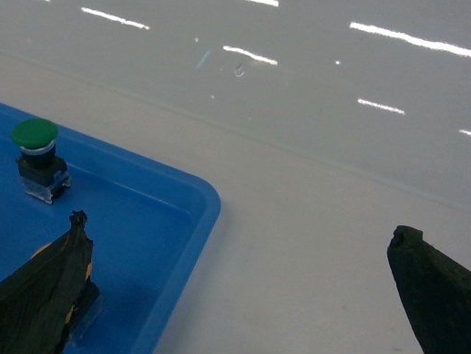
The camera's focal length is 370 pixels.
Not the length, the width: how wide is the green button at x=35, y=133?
3.7cm, roughly.
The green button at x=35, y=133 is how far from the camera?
Its depth is about 30.8cm.
